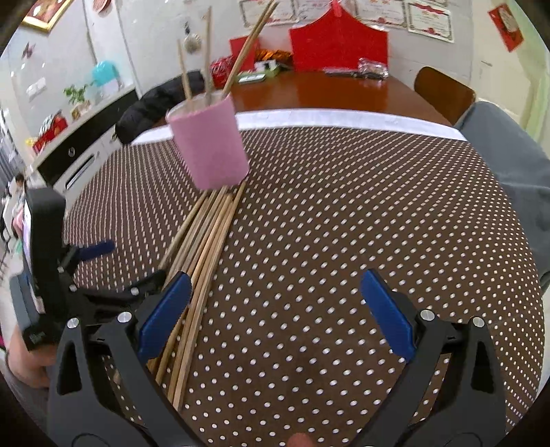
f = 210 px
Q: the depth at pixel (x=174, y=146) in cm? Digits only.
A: 39.1
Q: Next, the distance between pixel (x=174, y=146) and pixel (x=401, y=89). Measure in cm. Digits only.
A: 68.9
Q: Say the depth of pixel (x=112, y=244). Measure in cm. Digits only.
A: 21.5
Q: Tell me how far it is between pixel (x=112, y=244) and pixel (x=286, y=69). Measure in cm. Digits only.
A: 95.1
